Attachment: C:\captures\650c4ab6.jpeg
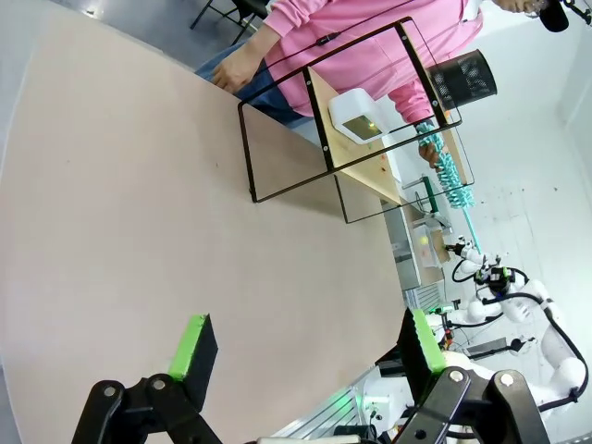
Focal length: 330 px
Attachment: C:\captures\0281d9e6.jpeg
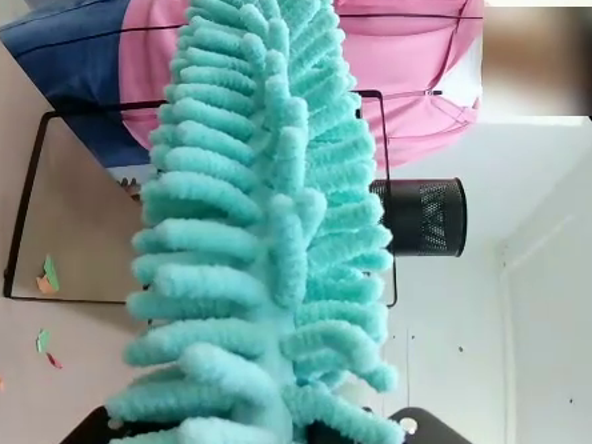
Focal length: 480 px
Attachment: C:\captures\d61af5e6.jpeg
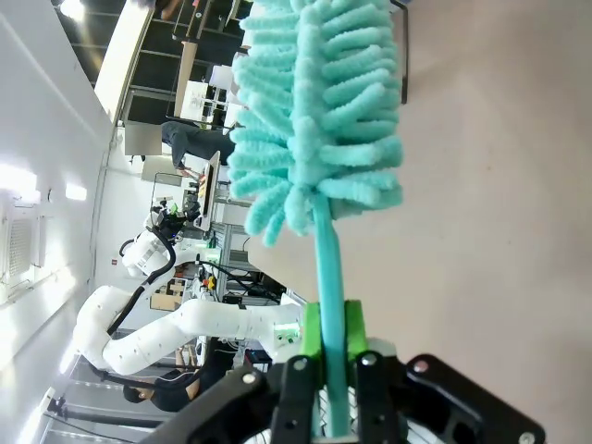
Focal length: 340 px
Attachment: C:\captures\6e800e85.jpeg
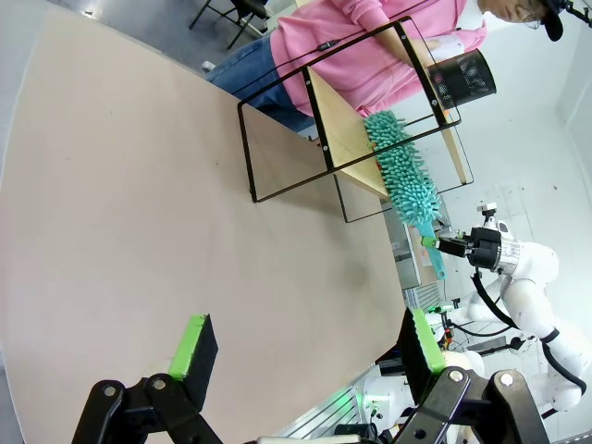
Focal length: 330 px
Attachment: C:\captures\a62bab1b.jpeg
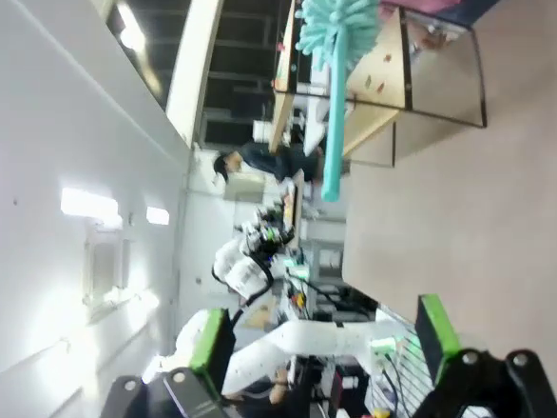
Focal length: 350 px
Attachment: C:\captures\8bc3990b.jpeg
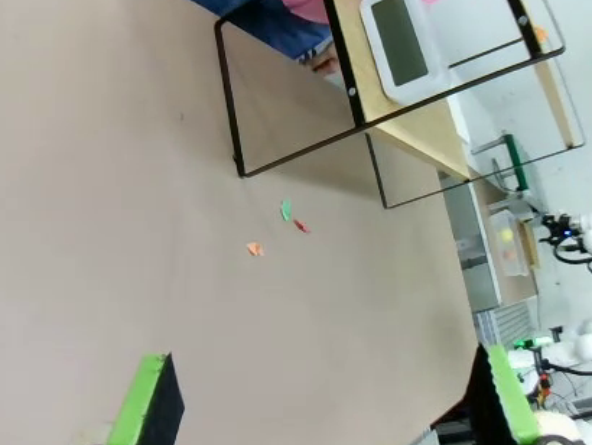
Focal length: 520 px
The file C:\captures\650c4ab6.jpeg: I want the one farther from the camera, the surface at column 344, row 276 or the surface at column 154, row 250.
the surface at column 344, row 276
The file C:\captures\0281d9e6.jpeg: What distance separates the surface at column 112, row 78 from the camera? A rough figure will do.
64cm
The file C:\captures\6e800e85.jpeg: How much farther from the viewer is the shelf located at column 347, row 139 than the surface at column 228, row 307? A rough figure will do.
13cm
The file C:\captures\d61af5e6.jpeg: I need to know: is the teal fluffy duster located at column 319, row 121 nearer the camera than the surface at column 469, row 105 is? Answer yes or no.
yes
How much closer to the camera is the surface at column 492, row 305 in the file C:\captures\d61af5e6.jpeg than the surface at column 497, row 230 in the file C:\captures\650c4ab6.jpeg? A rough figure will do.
336cm
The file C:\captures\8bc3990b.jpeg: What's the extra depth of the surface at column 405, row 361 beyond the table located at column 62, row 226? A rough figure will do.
44cm
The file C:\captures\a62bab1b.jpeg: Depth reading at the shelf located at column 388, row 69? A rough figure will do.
53cm
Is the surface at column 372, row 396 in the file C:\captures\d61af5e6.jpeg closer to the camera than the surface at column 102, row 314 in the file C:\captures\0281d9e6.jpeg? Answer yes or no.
yes
